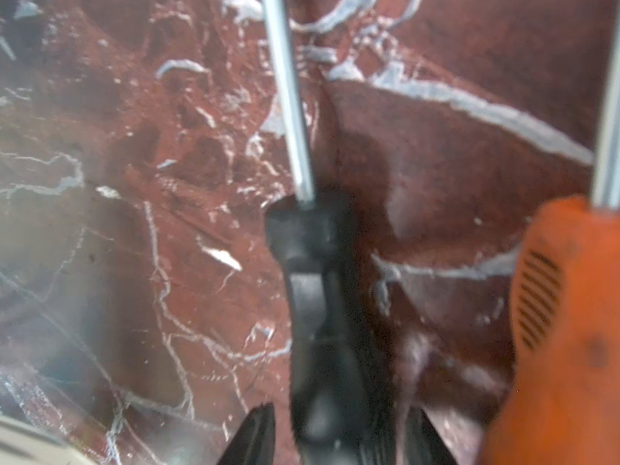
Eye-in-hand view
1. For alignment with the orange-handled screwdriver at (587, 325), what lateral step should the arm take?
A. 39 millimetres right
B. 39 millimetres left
A
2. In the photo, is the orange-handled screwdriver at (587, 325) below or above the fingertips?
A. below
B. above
B
